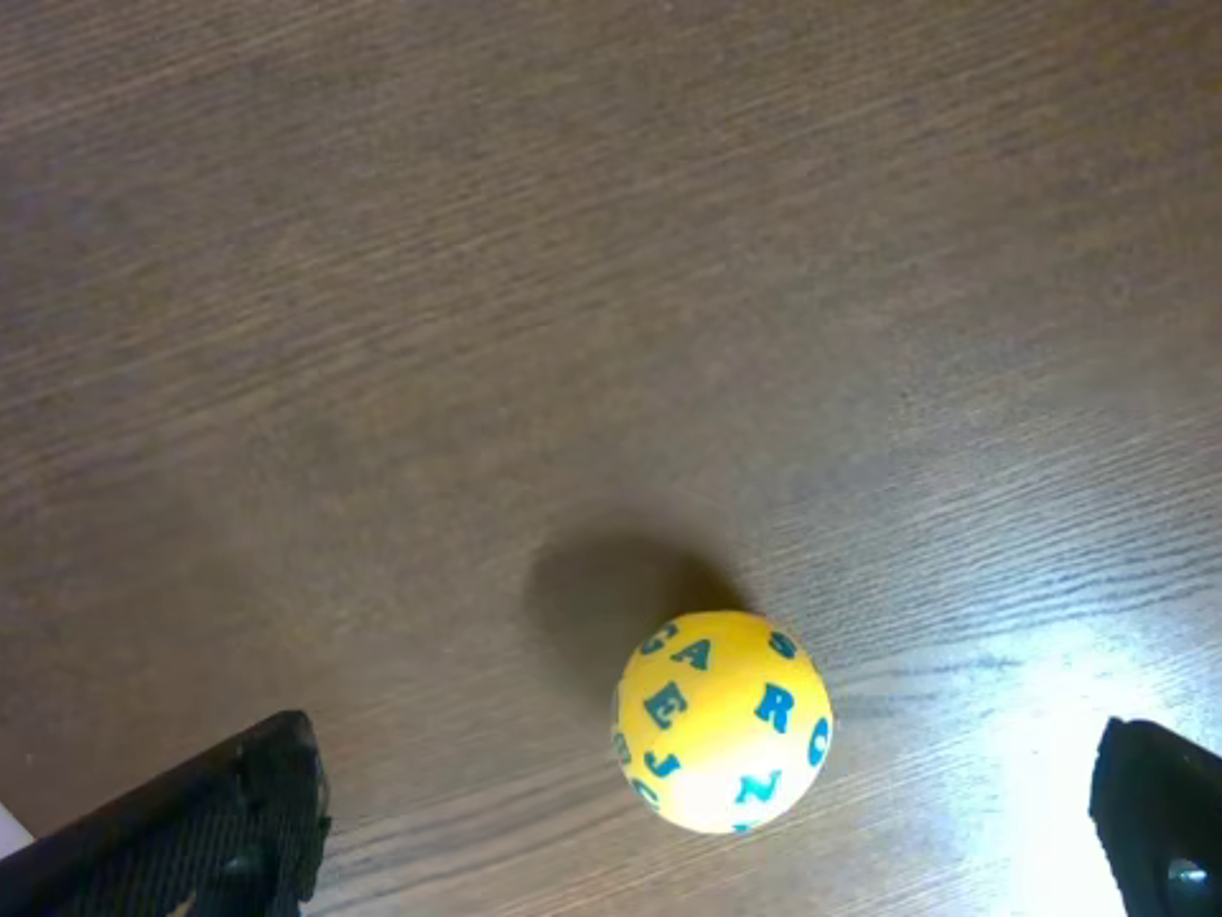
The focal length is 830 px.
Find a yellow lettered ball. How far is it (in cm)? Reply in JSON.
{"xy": [721, 711], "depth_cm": 22.8}
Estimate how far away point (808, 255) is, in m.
0.270
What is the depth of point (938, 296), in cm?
27.6
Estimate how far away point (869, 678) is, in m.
0.295
